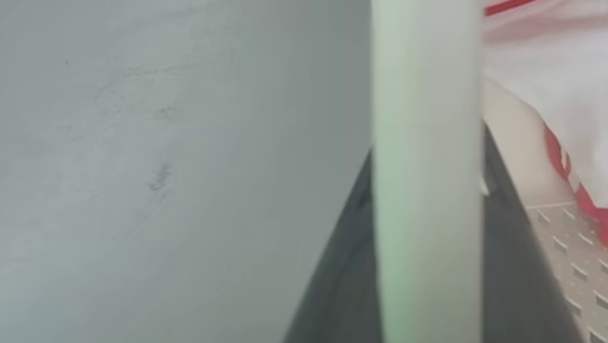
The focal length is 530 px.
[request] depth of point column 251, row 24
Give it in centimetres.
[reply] 28.3 centimetres.
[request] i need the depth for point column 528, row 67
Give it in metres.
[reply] 0.197 metres.
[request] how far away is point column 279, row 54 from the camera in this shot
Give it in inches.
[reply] 11.2 inches.
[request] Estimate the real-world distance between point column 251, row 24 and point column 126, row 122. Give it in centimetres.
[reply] 8.3 centimetres.
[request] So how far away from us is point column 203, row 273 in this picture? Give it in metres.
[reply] 0.335 metres.
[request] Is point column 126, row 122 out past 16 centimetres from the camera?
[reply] Yes.
